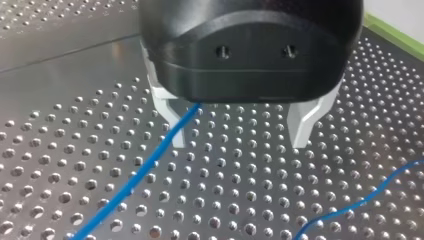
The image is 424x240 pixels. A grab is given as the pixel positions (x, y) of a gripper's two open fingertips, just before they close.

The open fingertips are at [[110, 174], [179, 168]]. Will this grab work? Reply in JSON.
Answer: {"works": true}

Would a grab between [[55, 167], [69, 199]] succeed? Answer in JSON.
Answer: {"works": false, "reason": "misses"}

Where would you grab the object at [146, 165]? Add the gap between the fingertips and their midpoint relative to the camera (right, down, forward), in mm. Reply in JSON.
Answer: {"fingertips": [[125, 165], [143, 200]], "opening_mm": 30, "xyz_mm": [-55, 36, 208]}

